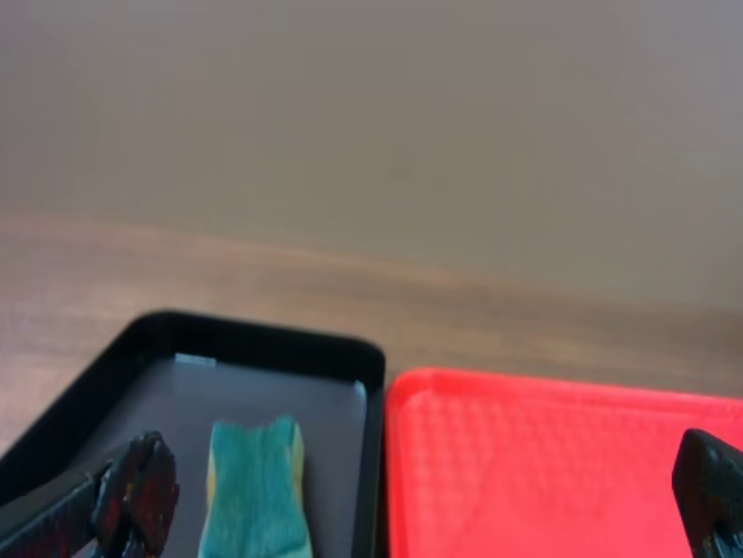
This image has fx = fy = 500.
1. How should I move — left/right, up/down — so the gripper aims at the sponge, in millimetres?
left by 84 millimetres and down by 148 millimetres
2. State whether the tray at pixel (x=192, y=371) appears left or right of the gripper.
left
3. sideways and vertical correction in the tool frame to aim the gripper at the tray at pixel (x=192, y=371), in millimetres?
left by 179 millimetres and down by 160 millimetres
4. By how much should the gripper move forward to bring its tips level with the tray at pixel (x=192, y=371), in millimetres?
244 millimetres
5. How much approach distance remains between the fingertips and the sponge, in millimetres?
101 millimetres
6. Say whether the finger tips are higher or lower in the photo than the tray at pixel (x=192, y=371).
lower
